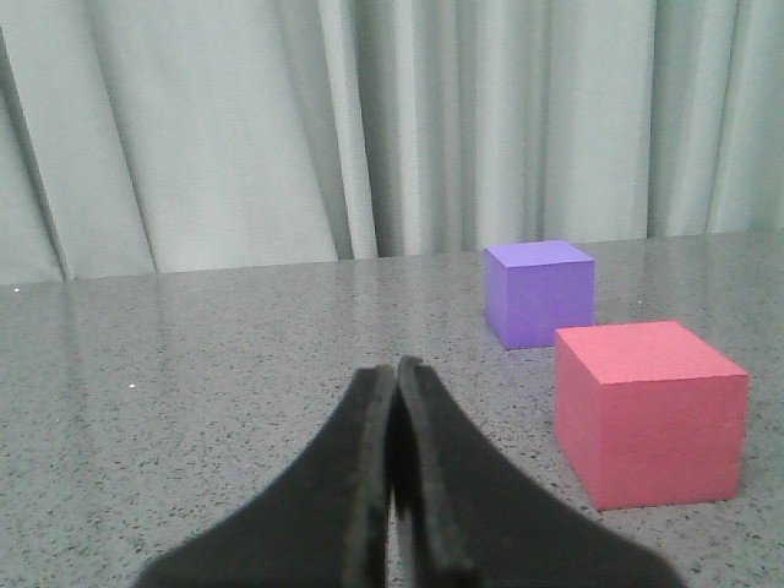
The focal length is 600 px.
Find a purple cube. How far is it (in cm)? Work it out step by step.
Pixel: (537, 282)
Edges: (486, 296), (594, 292)
Size in the image = √((594 - 486)² + (296 - 292)²) = 108 px
True size ≈ 7.9 cm
Depth = focal length · true size / size in the image = 600 · 7.9 / 108 = 43.9 cm
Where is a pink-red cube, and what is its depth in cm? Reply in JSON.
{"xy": [652, 401], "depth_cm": 24.2}
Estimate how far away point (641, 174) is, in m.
0.669
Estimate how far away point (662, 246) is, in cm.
65.0
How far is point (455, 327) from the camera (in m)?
0.462
